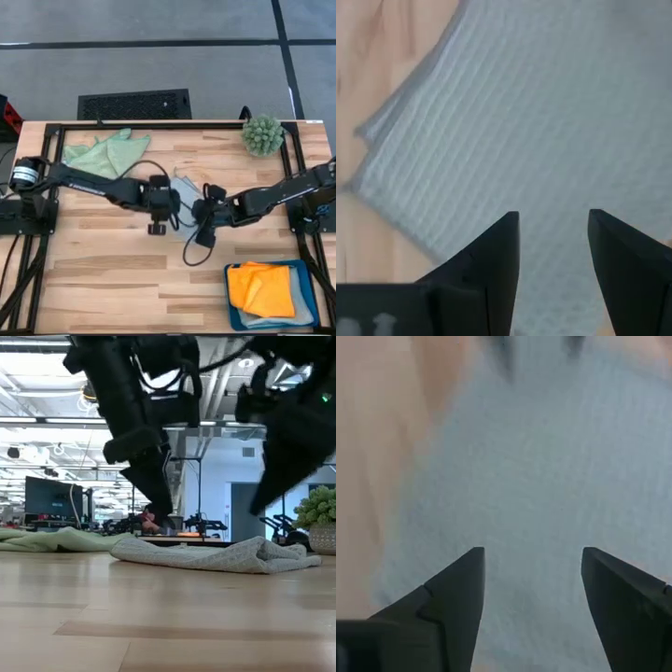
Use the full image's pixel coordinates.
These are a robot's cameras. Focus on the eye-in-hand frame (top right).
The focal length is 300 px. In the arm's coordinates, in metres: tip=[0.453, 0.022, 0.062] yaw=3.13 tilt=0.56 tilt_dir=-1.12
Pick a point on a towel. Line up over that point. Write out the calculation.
Towel: pixel (596, 103)
Going straight down, the gripper lands at: (573, 220)
Error right in the image ≈ 0.015 m
Error up in the image ≈ 0.065 m
Image right, in the arm's axes = (cos(yaw), sin(yaw)) = (cos(3.13), sin(3.13)) = (-1.000, 0.012)
Image up, in the arm's axes = (-sin(yaw), cos(yaw)) = (-0.012, -1.000)
Move = error right · image right + error up · image up = 0.015 · (-1.000, 0.012) + 0.065 · (-0.012, -1.000) = (-0.016, -0.065) m
Goal = tip + move = (0.453, 0.022) + (-0.016, -0.065) = (0.437, -0.043) m
Length of the move = √((-0.016)² + (-0.065)²) = 0.067 m
Lined up before the move (within 0.02 m)? 0.067 ≥ 0.02, so no
